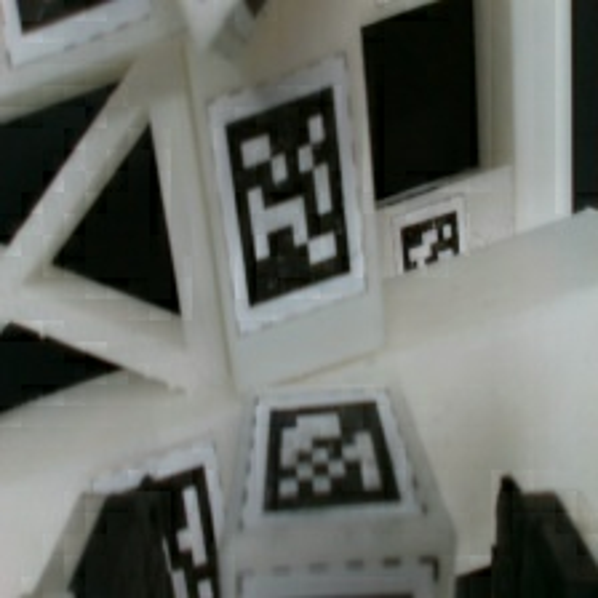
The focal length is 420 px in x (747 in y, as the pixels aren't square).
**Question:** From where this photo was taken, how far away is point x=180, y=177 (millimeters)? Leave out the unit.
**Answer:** 85

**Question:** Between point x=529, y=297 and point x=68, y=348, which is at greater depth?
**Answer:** point x=68, y=348

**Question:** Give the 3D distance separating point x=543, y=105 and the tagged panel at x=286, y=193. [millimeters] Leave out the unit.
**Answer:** 112

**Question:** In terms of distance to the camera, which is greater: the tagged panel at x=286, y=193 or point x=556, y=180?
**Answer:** point x=556, y=180

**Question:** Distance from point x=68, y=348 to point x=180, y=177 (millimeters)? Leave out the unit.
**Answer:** 128

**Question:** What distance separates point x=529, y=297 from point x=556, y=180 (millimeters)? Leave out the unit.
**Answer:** 80

